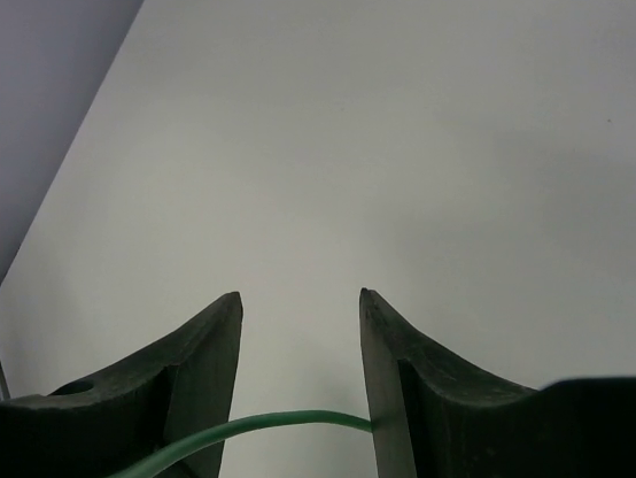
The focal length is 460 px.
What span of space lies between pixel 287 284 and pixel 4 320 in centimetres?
45.7

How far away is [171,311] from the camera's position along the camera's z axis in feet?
1.082

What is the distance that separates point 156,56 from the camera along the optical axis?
477mm

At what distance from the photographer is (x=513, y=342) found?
0.590 feet

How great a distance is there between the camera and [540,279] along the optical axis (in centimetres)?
18.1

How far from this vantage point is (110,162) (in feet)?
1.550

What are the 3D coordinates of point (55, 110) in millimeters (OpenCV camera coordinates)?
(-354, -173, 606)

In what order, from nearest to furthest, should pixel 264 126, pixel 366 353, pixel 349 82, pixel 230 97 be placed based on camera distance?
pixel 366 353
pixel 349 82
pixel 264 126
pixel 230 97

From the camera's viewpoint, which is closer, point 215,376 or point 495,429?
point 495,429

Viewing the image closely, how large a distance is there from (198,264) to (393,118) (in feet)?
0.560

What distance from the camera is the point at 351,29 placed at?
297mm

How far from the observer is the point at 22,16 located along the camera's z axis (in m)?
0.542

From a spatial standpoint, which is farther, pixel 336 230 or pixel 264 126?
pixel 264 126

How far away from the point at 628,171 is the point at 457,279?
78 millimetres

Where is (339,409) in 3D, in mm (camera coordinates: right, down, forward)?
(10, 83, 220)

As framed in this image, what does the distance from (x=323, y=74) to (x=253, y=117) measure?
65 millimetres

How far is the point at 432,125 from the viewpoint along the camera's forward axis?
0.236 meters
